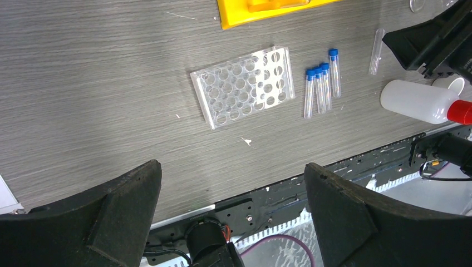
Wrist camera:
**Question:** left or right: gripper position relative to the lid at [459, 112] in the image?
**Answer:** Left

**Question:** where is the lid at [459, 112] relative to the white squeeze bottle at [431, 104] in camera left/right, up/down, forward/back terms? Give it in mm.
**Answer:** 20 millimetres right, 16 millimetres down, 26 millimetres back

